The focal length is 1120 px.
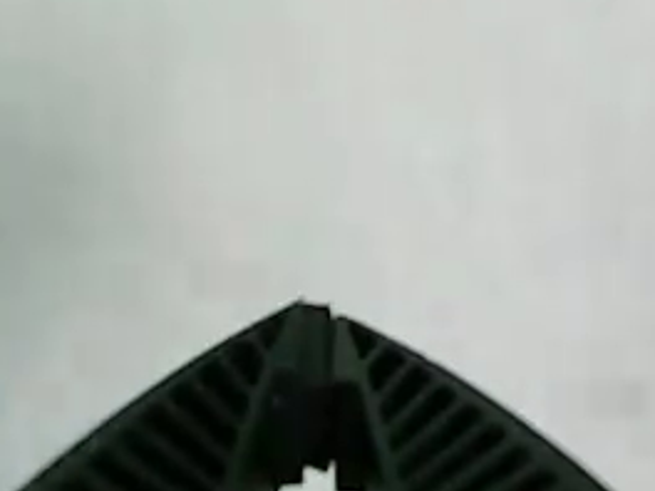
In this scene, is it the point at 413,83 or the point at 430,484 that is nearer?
the point at 430,484

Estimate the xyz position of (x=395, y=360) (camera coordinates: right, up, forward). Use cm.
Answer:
(0.7, -1.3, 12.2)

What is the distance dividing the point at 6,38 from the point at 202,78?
36 millimetres

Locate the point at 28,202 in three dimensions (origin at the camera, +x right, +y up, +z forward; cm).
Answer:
(-5.3, 0.8, 20.2)

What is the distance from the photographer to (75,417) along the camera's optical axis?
204mm

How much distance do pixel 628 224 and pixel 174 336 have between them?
0.082 meters

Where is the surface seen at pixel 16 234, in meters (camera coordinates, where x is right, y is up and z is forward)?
(-0.055, 0.002, 0.203)

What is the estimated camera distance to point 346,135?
0.194 m

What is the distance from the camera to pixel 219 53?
196mm

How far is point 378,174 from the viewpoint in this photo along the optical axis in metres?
0.194

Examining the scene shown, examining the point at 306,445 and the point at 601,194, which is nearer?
the point at 306,445

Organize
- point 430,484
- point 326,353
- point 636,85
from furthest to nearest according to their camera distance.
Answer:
point 636,85 → point 326,353 → point 430,484

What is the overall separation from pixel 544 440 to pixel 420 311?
0.090 m

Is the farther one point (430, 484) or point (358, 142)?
point (358, 142)

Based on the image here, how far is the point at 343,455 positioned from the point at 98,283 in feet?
0.306

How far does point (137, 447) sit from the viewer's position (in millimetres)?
107

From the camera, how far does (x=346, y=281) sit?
19.6cm

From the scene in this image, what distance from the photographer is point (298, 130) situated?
195mm

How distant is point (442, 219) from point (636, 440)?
0.164 feet

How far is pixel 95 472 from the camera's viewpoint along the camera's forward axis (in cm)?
10.2

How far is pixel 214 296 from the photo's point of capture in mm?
199

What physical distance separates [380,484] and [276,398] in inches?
0.69

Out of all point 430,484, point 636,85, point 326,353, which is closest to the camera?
point 430,484
